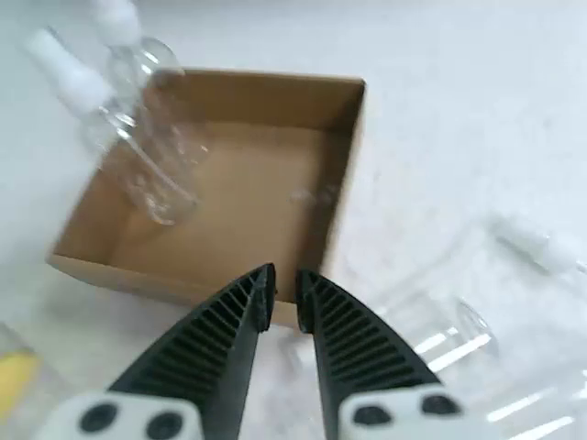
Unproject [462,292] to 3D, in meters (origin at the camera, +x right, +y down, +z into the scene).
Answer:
(0.097, 0.044, 0.250)

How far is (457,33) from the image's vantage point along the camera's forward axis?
1.121ft

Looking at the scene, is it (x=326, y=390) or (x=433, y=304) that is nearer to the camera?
(x=326, y=390)

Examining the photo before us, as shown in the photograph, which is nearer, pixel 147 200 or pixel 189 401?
pixel 189 401

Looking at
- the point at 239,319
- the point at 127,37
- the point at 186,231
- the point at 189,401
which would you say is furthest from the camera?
the point at 186,231

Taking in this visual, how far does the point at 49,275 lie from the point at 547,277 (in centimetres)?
32.5

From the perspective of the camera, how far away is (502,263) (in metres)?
0.254

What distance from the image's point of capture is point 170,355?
0.092 metres

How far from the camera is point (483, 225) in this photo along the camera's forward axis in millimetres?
266

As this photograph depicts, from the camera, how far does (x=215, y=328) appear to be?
10.3 cm

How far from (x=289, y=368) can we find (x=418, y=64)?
252 mm

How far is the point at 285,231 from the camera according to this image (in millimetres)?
282

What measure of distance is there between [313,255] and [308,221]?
0.025m

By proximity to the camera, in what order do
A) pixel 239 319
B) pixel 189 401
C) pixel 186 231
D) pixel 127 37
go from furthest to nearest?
pixel 186 231 → pixel 127 37 → pixel 239 319 → pixel 189 401

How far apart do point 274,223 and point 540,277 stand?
0.169 meters

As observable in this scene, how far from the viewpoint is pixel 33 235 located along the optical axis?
0.306m

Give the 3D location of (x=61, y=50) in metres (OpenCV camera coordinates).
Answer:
(-0.108, -0.077, 0.187)

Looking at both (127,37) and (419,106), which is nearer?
(127,37)

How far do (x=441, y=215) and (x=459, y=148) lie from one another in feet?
0.181

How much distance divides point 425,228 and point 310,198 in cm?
8.0

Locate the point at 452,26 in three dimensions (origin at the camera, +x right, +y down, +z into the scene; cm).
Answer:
(12.6, -16.2, 34.6)

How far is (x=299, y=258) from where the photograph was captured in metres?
0.271

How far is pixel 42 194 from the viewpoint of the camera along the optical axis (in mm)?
320
